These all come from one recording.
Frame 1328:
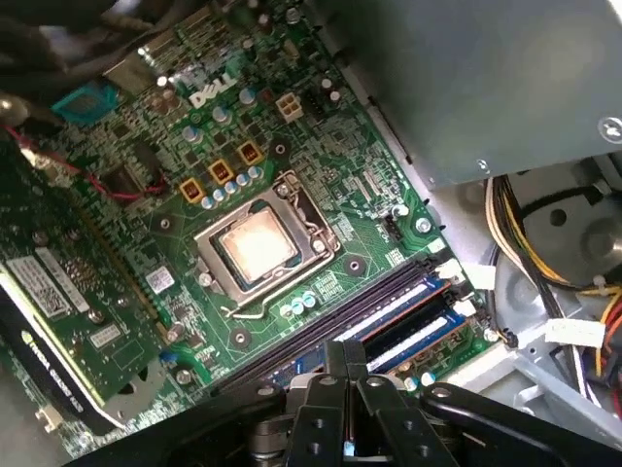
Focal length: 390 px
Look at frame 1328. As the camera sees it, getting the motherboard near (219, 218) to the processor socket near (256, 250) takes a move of 20 mm right, 17 mm down and 2 mm back.
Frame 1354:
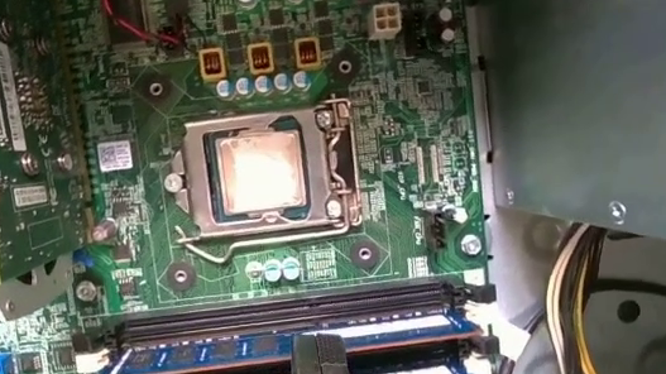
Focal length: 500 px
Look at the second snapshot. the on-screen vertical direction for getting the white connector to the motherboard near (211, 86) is down
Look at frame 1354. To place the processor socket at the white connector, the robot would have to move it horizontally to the right in the image.
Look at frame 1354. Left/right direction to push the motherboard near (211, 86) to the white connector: right.
